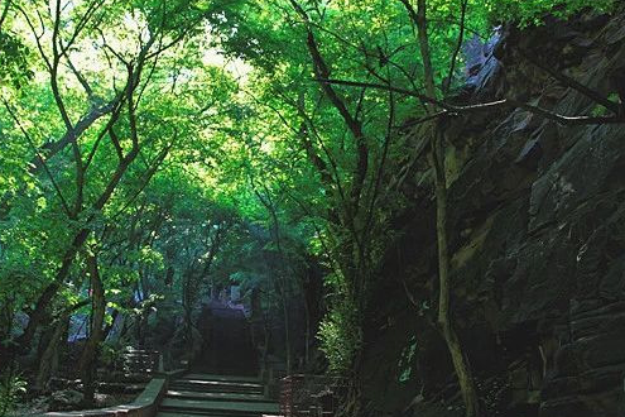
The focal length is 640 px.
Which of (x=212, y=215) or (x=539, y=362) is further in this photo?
(x=212, y=215)

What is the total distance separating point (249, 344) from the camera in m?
35.4

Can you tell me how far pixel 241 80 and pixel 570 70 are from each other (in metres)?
8.10

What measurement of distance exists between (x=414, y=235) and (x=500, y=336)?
683 centimetres

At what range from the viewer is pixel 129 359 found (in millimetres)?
22590

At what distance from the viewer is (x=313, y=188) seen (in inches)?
702

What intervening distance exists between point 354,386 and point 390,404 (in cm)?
128

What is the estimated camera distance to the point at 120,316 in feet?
96.3

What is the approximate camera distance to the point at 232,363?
33.1 m

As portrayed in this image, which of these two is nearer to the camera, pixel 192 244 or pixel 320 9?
pixel 320 9

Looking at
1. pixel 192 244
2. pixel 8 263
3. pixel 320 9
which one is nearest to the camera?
pixel 8 263

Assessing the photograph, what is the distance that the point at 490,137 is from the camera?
47.3ft

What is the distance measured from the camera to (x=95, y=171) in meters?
16.3

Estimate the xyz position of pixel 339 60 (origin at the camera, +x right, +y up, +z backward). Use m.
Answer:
(0.60, 3.26, -14.09)

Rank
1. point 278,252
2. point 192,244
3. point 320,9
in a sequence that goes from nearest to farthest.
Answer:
point 320,9 → point 278,252 → point 192,244

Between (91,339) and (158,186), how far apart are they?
312 inches

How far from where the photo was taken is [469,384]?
8904 mm

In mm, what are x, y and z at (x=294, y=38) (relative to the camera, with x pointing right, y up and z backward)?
(-376, 3806, -14477)

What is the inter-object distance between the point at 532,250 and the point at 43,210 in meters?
8.48

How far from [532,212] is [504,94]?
17.4 feet

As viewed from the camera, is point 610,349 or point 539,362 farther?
point 539,362

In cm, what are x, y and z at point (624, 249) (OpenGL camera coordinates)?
(373, -49, -734)

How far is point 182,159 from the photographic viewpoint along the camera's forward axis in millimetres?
16625
